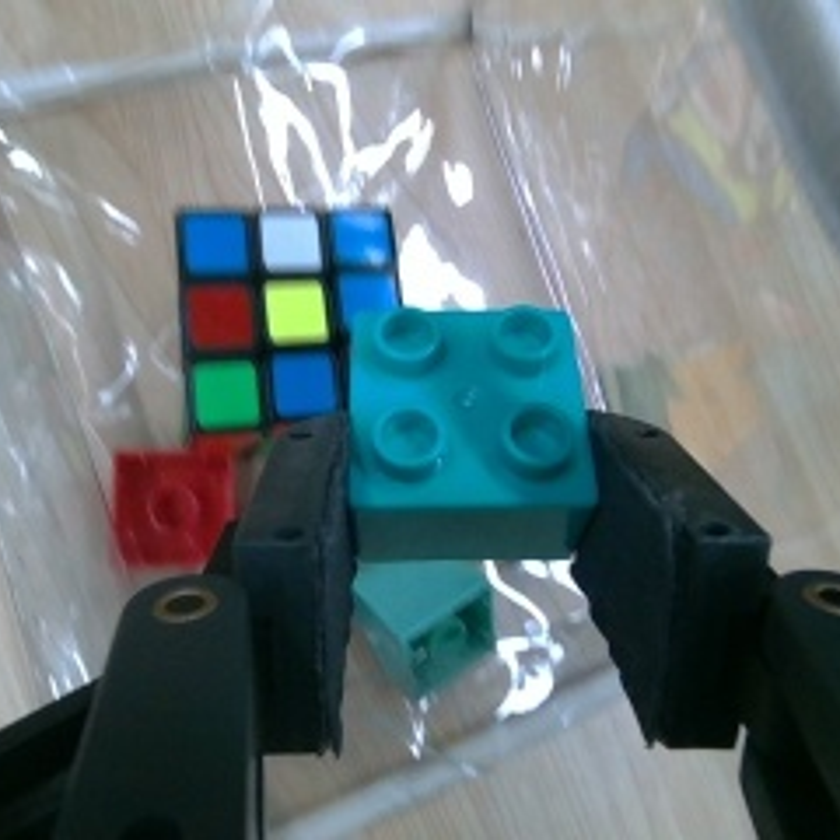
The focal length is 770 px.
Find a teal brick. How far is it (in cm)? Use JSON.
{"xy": [470, 446], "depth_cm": 9.7}
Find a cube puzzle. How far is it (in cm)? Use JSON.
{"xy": [285, 271], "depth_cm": 18.8}
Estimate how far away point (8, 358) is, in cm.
22.2
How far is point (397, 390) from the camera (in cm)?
10.3
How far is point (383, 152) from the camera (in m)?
0.267
